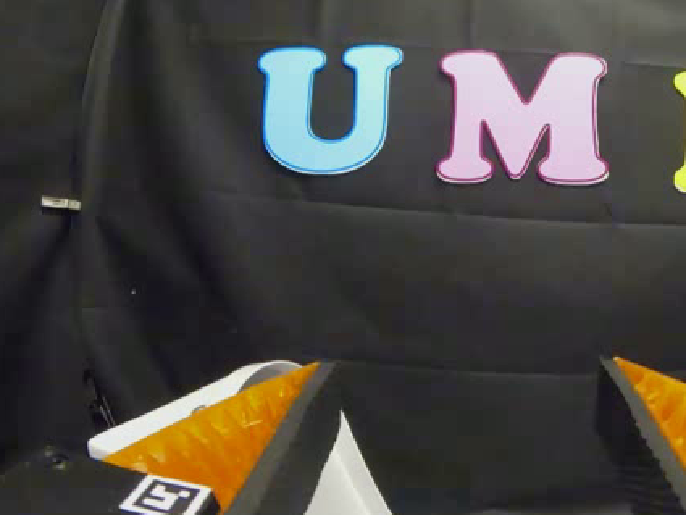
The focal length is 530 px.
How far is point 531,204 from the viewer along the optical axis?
1.033 metres

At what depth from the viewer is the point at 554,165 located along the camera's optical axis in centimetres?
102.3

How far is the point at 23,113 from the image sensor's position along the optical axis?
3.722 feet

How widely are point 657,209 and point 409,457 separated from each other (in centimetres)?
85.8

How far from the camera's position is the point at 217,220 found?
1.189m

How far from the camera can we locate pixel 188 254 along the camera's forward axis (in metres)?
1.244

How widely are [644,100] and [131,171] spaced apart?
1.265m

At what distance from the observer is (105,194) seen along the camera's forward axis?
130.0 centimetres

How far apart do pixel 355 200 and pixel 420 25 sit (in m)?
0.516

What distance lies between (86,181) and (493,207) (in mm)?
1041

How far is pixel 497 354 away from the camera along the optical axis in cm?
107.7

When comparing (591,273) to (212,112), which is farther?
(212,112)

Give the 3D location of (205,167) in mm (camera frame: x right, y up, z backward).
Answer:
(-327, 226, -1199)

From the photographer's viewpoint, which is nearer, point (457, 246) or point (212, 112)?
point (457, 246)

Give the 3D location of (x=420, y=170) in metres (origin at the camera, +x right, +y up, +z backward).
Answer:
(0.161, 0.209, -1.088)

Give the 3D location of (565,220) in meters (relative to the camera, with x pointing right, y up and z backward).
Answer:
(0.454, 0.079, -1.017)

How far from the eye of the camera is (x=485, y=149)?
3.469ft

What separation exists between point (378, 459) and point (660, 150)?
3.415 ft

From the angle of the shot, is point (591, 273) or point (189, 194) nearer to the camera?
point (591, 273)

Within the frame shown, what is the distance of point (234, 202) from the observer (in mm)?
1179

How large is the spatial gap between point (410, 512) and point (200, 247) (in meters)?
0.888
